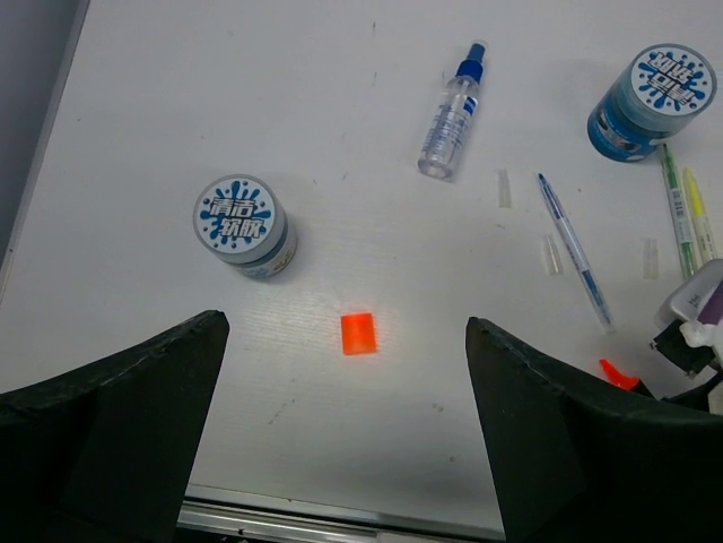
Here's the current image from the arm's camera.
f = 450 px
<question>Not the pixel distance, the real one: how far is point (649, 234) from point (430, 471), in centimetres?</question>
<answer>26.8 centimetres</answer>
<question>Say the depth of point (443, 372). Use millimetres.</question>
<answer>358 millimetres</answer>
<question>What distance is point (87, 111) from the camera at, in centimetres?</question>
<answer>42.6 centimetres</answer>
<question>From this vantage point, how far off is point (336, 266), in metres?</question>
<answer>0.381 metres</answer>
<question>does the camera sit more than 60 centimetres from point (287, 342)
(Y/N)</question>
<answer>N</answer>
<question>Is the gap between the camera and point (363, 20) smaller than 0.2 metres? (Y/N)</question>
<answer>N</answer>
